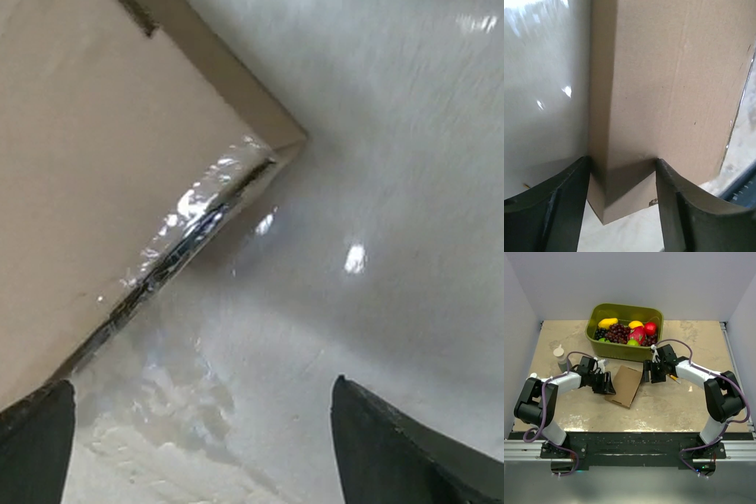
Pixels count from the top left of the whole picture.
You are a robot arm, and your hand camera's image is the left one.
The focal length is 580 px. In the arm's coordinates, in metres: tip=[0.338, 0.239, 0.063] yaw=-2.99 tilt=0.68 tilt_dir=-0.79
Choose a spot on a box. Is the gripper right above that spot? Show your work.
Box: pixel (6, 183)
Spot straight below the gripper: (266, 330)
Gap right in the picture ~ -0.073 m
Gap up in the picture ~ 0.049 m
Picture right, in the arm's axes = (cos(yaw), sin(yaw)) = (cos(-2.99), sin(-2.99)) = (-0.989, -0.151)
Picture up, in the arm's axes = (-sin(yaw), cos(yaw)) = (0.151, -0.989)
Move = gap right * picture right + gap up * picture up = -0.073 * (-0.989, -0.151) + 0.049 * (0.151, -0.989) = (0.080, -0.037) m
New position = tip + move = (0.338, 0.239) + (0.080, -0.037) = (0.418, 0.202) m
Length of the move = sqrt(0.080**2 + (-0.037)**2) = 0.088 m
Lined up (within 0.02 m)? 0.088 >= 0.02, so no
